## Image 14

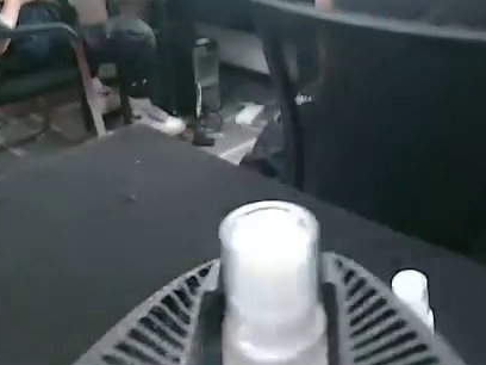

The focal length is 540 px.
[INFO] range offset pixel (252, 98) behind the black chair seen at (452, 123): 186.1 centimeters
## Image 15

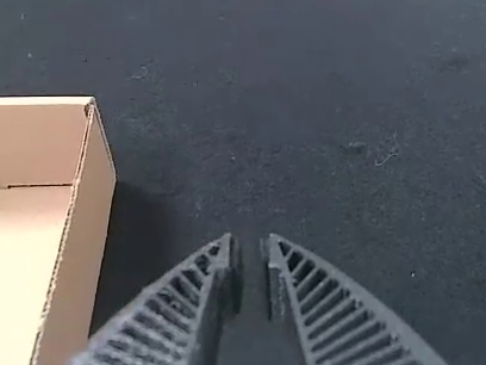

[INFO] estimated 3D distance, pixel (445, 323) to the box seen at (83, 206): 15.3 centimeters
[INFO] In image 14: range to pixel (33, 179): 65.9 centimeters
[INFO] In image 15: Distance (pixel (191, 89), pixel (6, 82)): 11.1 centimeters
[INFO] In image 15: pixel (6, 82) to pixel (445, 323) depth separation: 12.1 centimeters
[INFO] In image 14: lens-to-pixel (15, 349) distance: 44.2 centimeters
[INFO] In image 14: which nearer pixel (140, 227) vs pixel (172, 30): pixel (140, 227)
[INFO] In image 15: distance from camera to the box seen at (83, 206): 21.5 centimeters
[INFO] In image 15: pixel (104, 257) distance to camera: 25.1 centimeters
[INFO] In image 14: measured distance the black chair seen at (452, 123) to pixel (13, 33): 142.0 centimeters
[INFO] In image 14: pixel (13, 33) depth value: 163.9 centimeters
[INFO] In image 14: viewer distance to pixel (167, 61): 221.3 centimeters
